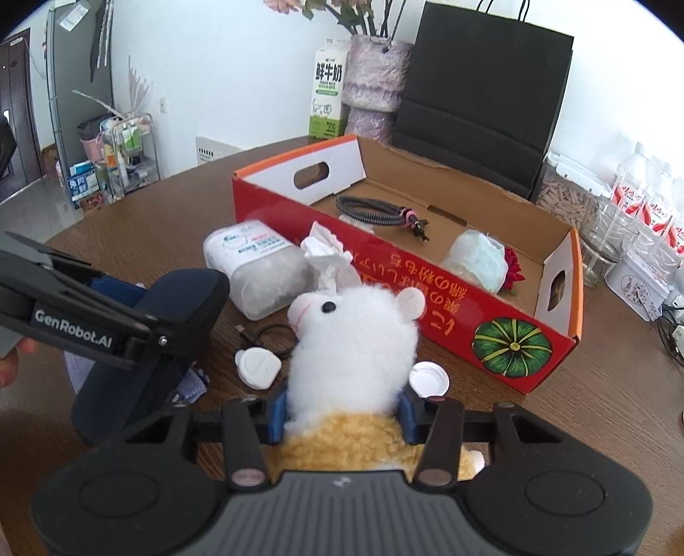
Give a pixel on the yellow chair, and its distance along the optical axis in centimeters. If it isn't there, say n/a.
n/a
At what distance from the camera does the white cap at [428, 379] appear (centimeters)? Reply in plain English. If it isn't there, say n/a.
Measured from the camera, the white cap at [428, 379] is 21.7 cm away.
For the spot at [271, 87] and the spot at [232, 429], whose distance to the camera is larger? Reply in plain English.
Between the spot at [271, 87] and the spot at [232, 429], the greater distance from the camera belongs to the spot at [271, 87].
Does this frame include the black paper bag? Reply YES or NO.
YES
